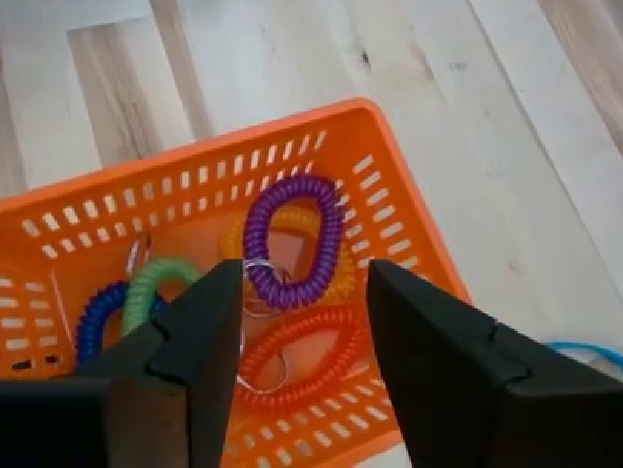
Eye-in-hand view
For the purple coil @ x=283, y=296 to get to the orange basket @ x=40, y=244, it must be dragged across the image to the left.
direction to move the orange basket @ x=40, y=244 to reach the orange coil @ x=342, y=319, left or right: right
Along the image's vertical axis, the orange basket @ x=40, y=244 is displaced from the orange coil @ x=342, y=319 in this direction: up.
